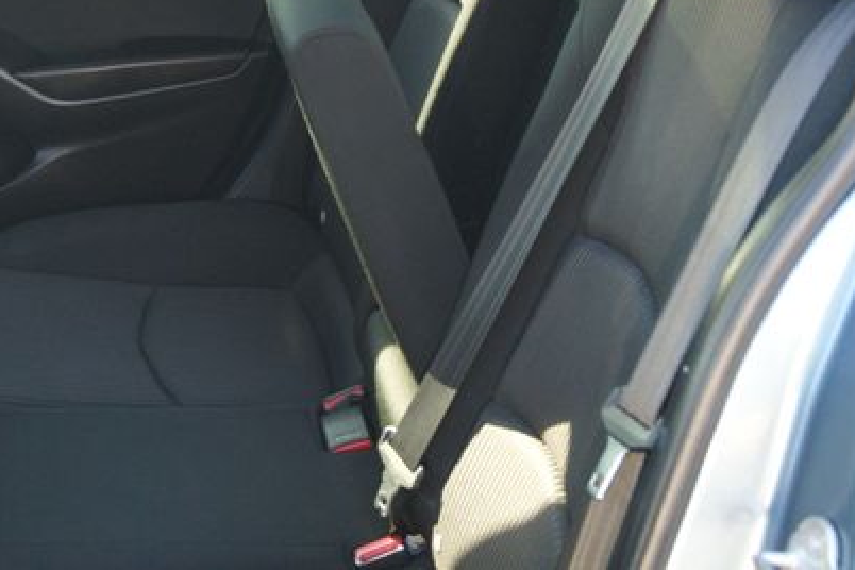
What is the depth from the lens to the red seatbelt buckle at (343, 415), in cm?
188.0
